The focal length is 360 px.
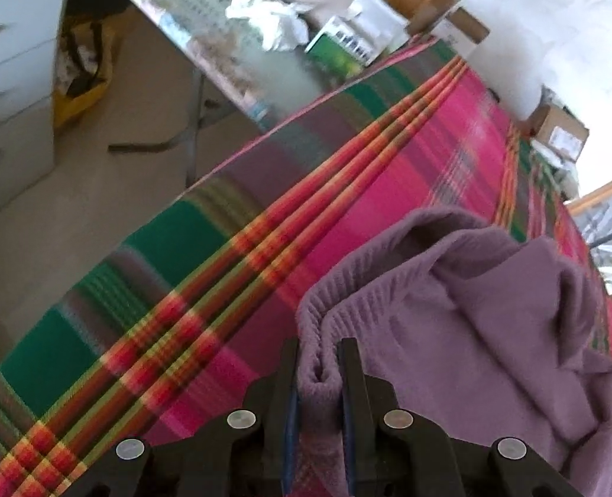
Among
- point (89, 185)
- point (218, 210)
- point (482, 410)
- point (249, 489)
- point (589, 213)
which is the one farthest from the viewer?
point (589, 213)

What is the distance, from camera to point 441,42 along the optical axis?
1.597ft

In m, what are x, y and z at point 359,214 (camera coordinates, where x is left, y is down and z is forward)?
(-0.032, -0.020, 0.218)

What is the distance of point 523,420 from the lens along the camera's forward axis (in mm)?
218

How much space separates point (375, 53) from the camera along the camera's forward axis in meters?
0.448

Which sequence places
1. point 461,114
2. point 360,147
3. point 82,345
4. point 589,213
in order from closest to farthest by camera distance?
point 82,345 < point 360,147 < point 461,114 < point 589,213

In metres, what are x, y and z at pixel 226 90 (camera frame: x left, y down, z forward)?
(0.093, -0.183, 0.388)

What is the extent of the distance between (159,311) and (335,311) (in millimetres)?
70

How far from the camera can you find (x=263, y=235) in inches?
6.92

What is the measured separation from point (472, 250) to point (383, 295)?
7.8 cm

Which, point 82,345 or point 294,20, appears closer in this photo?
point 82,345

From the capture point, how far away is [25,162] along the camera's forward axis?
61.7 centimetres

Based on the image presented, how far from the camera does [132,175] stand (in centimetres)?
86.7

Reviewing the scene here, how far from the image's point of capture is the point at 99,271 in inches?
5.09

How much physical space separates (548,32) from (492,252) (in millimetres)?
1328

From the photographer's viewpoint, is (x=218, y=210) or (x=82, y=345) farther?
(x=218, y=210)

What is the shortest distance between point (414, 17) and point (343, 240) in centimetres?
86.0

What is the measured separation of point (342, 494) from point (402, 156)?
23.6cm

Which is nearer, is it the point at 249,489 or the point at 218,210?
the point at 249,489

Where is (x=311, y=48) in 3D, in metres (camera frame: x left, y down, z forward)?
(-0.005, -0.292, 0.478)

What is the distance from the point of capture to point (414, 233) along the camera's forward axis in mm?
195

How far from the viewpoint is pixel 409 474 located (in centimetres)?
6.1

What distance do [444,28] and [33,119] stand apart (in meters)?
1.269
